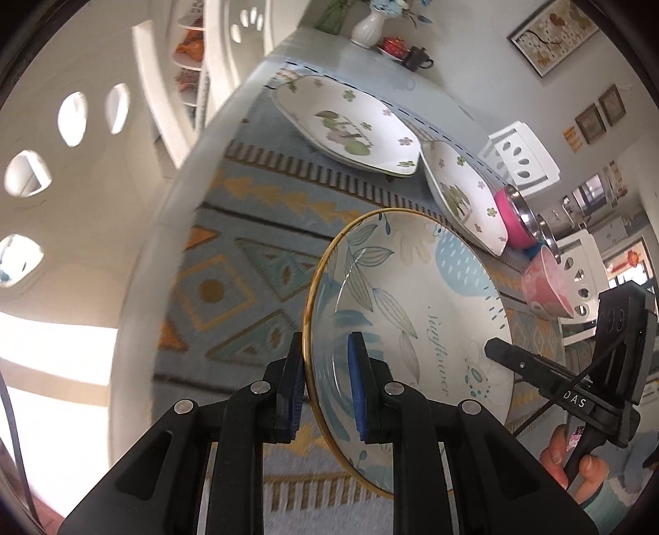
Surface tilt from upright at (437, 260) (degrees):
58°
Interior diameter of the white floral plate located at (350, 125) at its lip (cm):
18.0 cm
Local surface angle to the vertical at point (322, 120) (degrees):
90°
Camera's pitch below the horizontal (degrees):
56°
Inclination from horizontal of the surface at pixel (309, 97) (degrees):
35°
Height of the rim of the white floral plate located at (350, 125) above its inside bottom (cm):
2.8 cm
